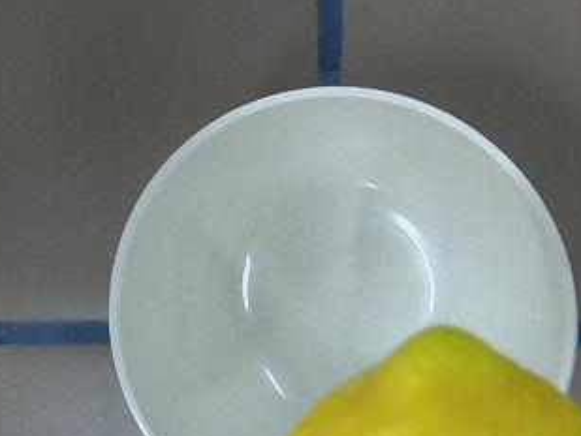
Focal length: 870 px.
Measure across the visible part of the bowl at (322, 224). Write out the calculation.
Physical size ≈ 15.0 cm
Opposite edges: (118, 379), (531, 187)
Size in pixels = sqrt((531 - 118)^2 + (379 - 187)^2) = 455 px
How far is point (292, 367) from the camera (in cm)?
35.1
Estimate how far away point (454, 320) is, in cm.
34.2
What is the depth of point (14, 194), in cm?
35.6
